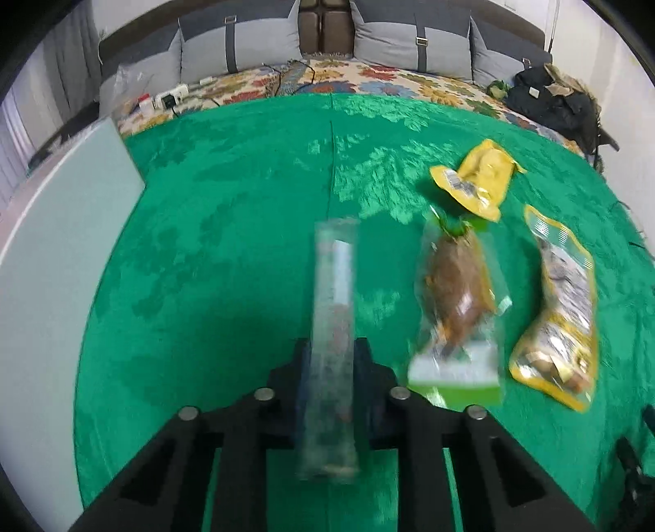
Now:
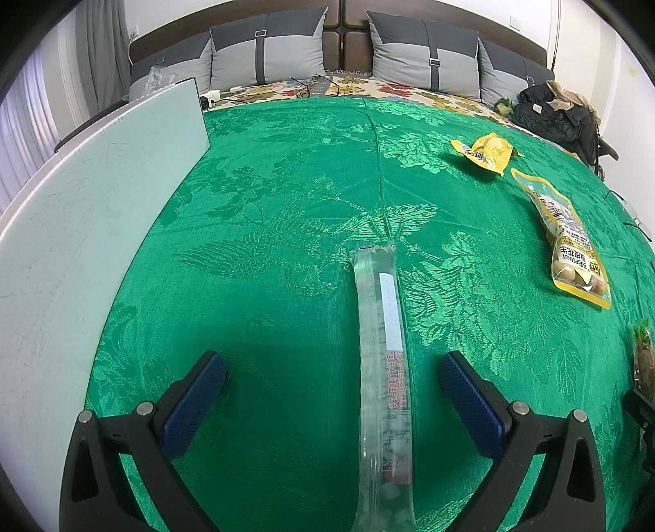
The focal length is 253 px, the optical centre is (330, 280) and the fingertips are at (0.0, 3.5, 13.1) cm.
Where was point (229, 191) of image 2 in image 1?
[152, 272]
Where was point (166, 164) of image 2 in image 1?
[89, 241]
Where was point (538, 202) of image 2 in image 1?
[545, 255]
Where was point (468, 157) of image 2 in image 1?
[453, 196]
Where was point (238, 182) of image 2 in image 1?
[161, 256]
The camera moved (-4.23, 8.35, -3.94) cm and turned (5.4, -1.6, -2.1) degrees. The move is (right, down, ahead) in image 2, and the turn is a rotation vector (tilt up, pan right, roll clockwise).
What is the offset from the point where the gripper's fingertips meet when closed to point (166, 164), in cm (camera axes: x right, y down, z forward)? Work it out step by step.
Match in image 1: (89, 241)
Lens distortion: too large to triangulate
Depth ≈ 18.6 cm
Right of the camera ≈ -15.9 cm
Down from the camera ≈ -11.2 cm
From the fingertips = (right, down, depth) - fingertips = (-15.9, -11.2, 18.6) - (0.0, 3.5, 13.1) = (-15.9, -14.7, 5.5) cm
Between the fingers? no
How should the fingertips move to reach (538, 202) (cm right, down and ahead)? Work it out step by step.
Match in image 1: (545, 255)
Lens distortion: too large to triangulate
Depth ≈ 17.0 cm
Right of the camera ≈ 19.6 cm
Down from the camera ≈ -7.4 cm
From the fingertips = (right, down, depth) - fingertips = (19.6, -7.4, 17.0) - (0.0, 3.5, 13.1) = (19.6, -10.9, 3.9) cm
Between the fingers? no
